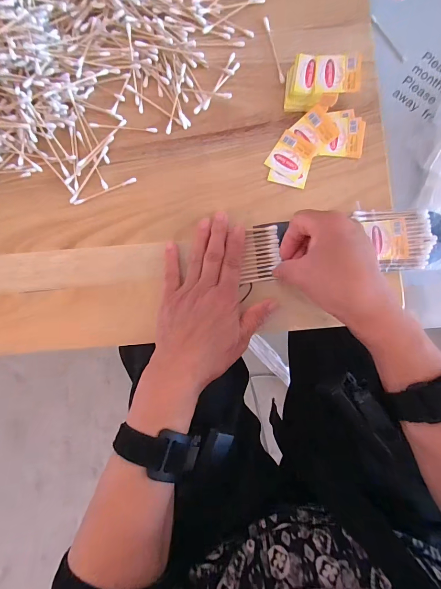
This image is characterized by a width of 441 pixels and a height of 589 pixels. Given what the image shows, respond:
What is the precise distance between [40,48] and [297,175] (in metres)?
0.282

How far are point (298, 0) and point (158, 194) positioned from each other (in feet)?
0.828

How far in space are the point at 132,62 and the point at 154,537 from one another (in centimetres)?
43.3

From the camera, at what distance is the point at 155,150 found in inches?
12.89

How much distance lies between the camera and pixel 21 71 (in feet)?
0.999

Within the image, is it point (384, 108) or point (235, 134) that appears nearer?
point (235, 134)

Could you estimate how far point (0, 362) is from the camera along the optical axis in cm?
84.3

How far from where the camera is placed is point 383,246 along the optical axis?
30.7 cm

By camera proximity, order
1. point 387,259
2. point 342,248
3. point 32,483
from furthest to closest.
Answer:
point 32,483, point 387,259, point 342,248

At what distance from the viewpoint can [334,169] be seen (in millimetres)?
320

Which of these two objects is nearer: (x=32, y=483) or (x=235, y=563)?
(x=235, y=563)

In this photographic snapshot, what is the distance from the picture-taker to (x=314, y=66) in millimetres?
302

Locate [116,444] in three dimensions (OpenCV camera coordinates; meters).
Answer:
(-0.085, 0.123, 0.251)

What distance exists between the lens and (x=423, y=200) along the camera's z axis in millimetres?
356

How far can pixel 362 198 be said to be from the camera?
31.8 centimetres

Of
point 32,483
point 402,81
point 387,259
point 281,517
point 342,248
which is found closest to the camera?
point 342,248

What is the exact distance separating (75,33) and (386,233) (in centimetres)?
38.5

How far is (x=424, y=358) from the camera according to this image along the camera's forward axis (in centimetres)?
21.4

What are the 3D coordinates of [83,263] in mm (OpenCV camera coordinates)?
(-147, -33, 329)

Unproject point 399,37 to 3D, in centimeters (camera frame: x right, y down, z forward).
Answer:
(22.0, -31.5, 37.5)

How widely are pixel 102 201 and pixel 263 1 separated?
0.272 metres

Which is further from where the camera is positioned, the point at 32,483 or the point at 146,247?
the point at 32,483

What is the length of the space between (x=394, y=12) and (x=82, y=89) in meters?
0.385
